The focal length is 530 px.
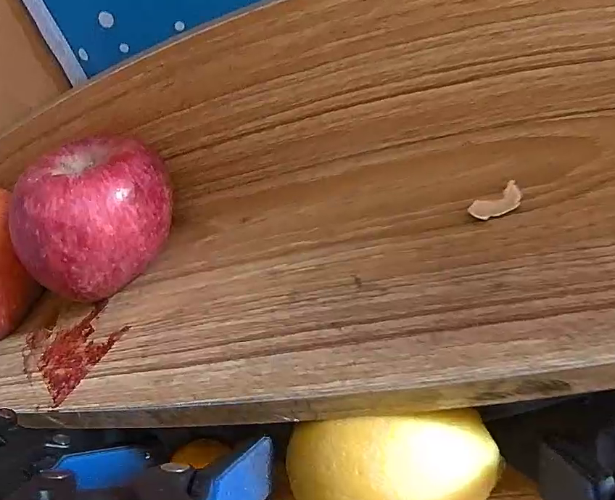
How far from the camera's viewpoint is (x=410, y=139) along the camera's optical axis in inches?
7.56

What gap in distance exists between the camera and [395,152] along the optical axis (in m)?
0.193

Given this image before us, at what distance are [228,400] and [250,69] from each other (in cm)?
11.4

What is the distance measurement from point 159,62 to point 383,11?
8.4 centimetres

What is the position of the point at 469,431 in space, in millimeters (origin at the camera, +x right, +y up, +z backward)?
(43, -48, -134)

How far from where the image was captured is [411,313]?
0.455 ft

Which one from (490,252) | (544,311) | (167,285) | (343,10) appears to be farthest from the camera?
(167,285)

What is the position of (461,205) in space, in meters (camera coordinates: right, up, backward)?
(0.046, 0.014, -0.160)

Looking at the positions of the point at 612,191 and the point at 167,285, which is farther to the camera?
the point at 167,285

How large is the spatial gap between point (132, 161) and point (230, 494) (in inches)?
5.00

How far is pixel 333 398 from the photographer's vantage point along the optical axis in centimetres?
13.2

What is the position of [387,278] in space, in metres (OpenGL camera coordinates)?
(0.022, -0.008, -0.151)

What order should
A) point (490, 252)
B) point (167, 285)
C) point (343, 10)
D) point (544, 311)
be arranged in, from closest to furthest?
point (544, 311) → point (490, 252) → point (343, 10) → point (167, 285)

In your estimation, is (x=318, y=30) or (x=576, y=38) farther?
(x=318, y=30)

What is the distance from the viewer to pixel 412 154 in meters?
0.188

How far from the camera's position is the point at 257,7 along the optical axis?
0.174 m

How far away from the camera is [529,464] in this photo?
0.144 meters

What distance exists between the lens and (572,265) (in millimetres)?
127

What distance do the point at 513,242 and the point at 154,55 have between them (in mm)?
145

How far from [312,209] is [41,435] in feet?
0.429

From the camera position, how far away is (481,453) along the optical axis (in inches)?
5.24

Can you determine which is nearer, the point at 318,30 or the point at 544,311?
the point at 544,311

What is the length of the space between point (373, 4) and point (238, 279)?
0.100 metres
